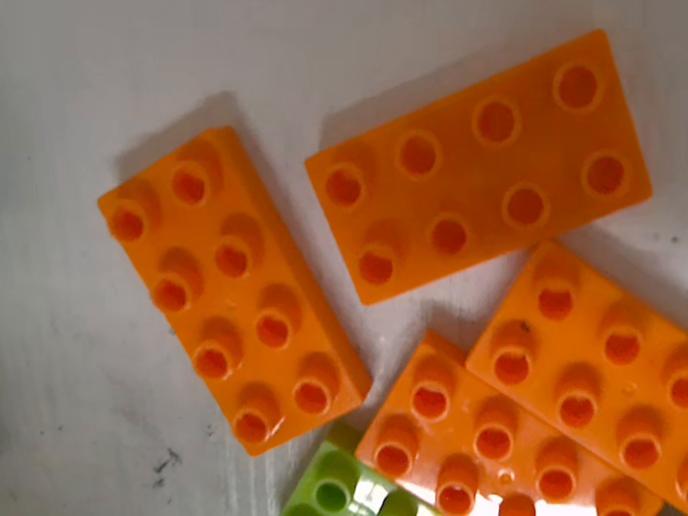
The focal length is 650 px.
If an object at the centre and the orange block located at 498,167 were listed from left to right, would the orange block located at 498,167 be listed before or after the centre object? after
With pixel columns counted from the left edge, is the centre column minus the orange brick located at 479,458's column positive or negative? negative
